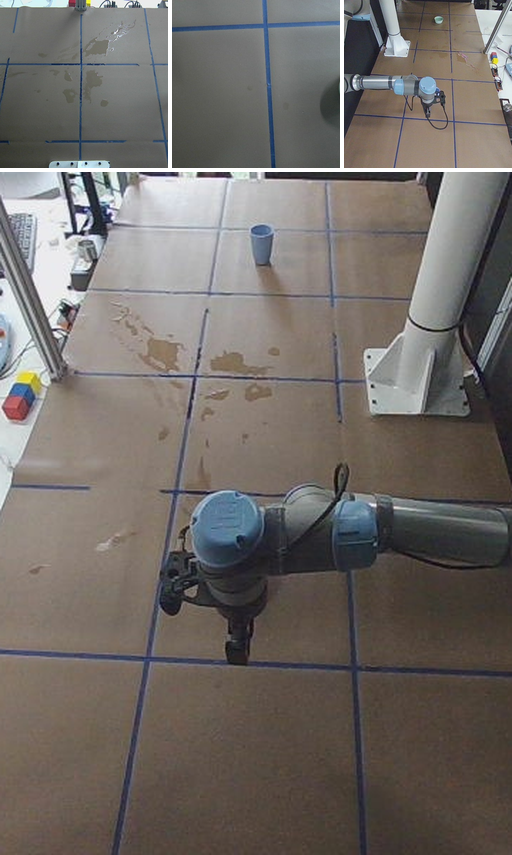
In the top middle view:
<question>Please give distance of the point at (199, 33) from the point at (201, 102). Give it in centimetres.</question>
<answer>15.3 centimetres</answer>
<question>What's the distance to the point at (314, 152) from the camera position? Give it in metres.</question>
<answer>It's roughly 0.380 metres from the lens.</answer>
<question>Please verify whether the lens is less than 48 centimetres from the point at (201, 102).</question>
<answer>Yes</answer>
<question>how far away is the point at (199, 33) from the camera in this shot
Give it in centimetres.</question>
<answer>About 36.2 centimetres.</answer>
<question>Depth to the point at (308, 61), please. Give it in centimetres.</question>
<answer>Approximately 36.9 centimetres.</answer>
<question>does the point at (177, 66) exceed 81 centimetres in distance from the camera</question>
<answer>No</answer>
